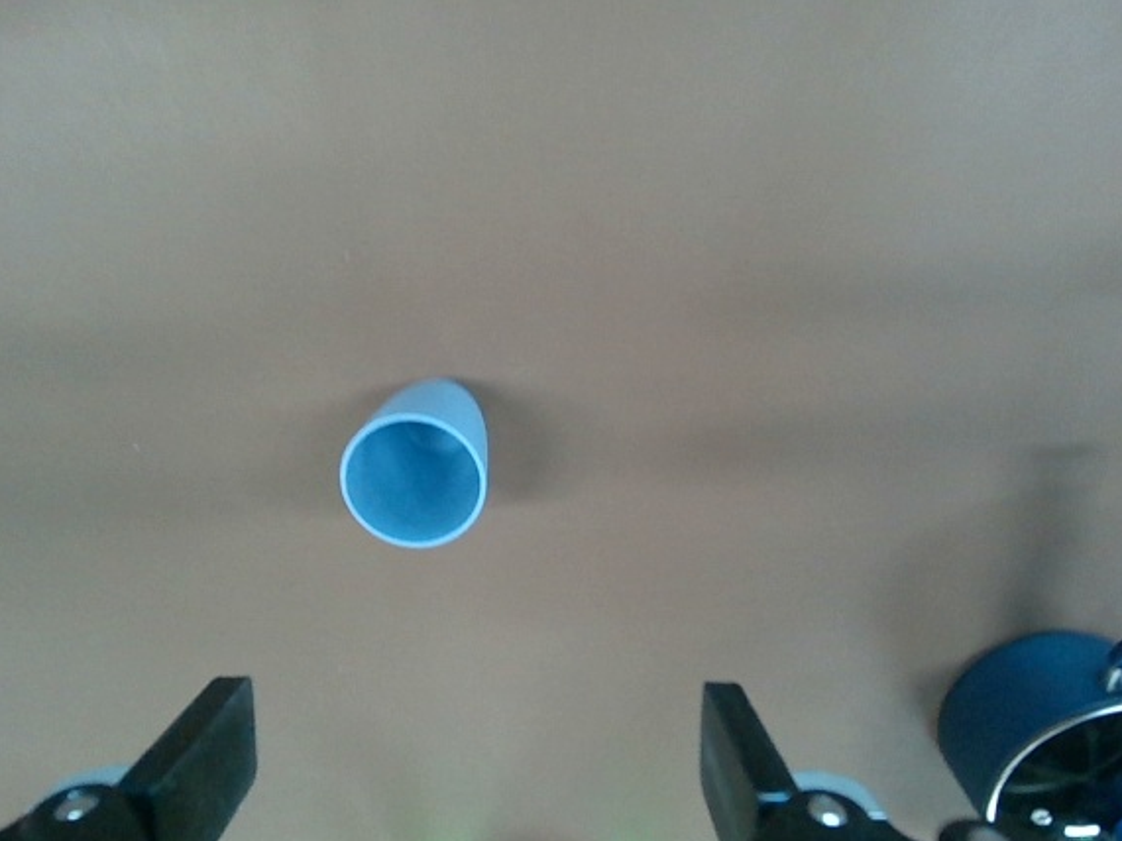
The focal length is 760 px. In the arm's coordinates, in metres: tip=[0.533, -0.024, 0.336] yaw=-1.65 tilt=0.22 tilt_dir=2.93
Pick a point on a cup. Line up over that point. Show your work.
Cup: at (415, 464)
Spot straight below the gripper: (527, 341)
Gap right in the image: about -0.074 m
Gap up in the image: about -0.078 m
Image right, in the arm's axes = (cos(yaw), sin(yaw)) = (cos(-1.65), sin(-1.65)) = (-0.079, -0.997)
Image up, in the arm's axes = (-sin(yaw), cos(yaw)) = (0.997, -0.079)
Move = gap right * image right + gap up * image up = -0.074 * (-0.079, -0.997) + (-0.078) * (0.997, -0.079) = (-0.072, 0.080) m
New position = tip + move = (0.533, -0.024) + (-0.072, 0.080) = (0.461, 0.056) m
Distance to move = sqrt((-0.072)^2 + 0.080^2) = 0.108 m
Lined up already (within 0.02 m)? 0.108 >= 0.02, so no
